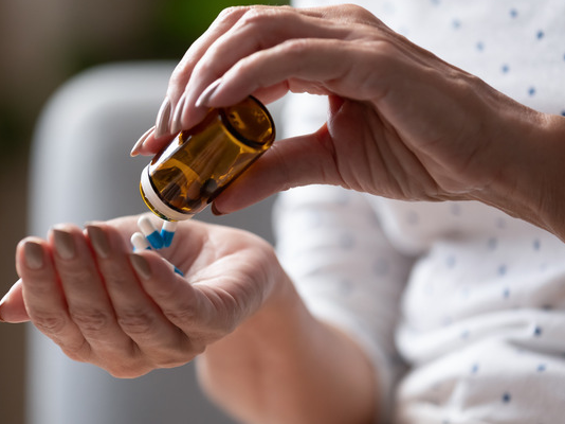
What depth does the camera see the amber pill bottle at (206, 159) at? Close to 43.0 cm.
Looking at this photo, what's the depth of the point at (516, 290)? Roughly 53.2 cm from the viewpoint.
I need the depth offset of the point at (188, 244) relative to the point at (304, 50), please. Looks like 11.2 cm.
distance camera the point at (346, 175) It's 43.9 cm away.
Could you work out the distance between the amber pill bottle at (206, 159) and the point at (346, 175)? That's roughly 5.6 cm.
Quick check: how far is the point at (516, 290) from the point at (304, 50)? Close to 21.0 cm.
